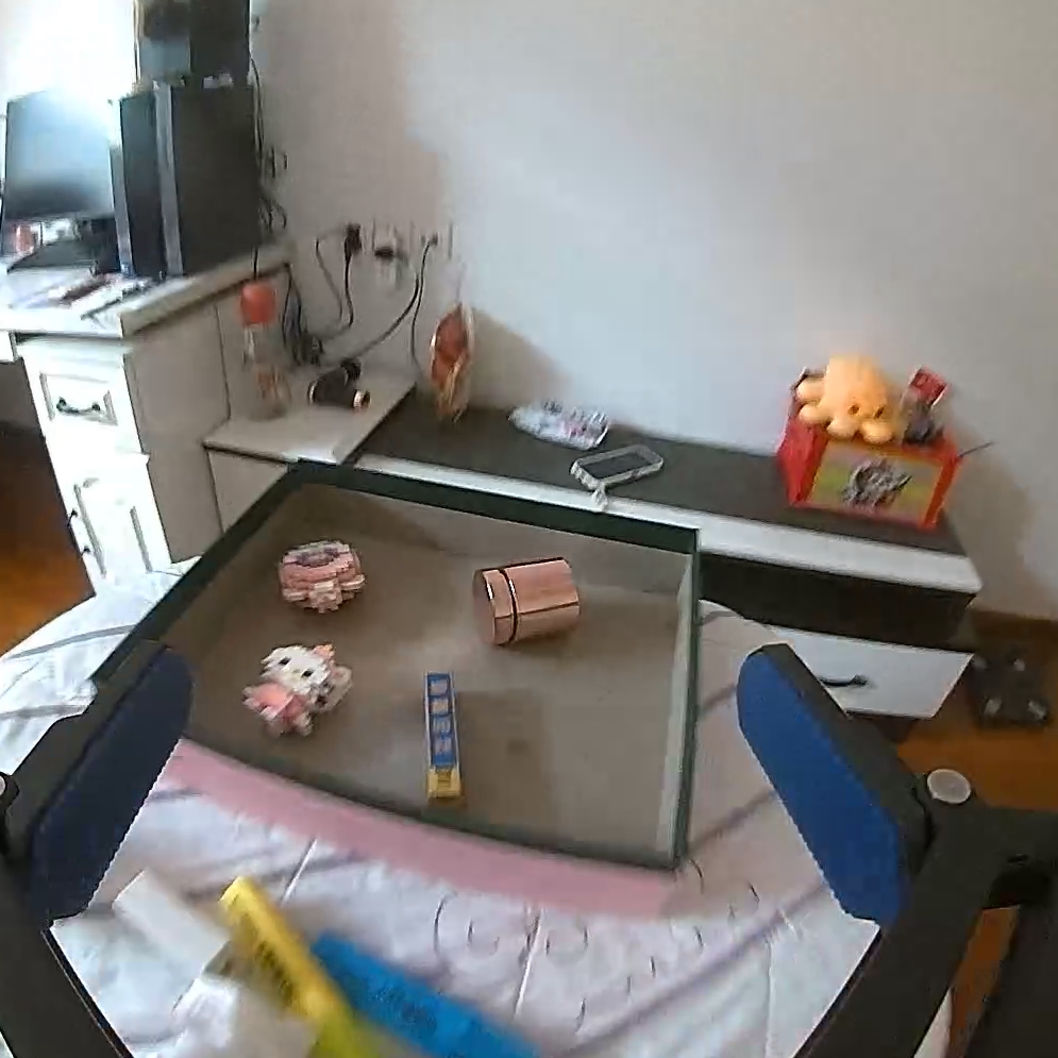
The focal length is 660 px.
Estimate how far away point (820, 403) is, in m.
1.020
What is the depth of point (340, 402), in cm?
127.0
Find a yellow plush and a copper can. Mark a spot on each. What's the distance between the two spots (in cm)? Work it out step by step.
Yellow plush: pixel (846, 400), depth ≈ 97.5 cm
Copper can: pixel (522, 601), depth ≈ 35.3 cm
Difference in the image plane ≈ 65.3 cm
Depth difference = 97.5 − 35.3 = 62.2 cm
Distance = √(difference in the image plane² + depth difference²) = √(65.3² + 62.2²) = 90.2 cm
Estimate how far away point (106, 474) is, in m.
1.077
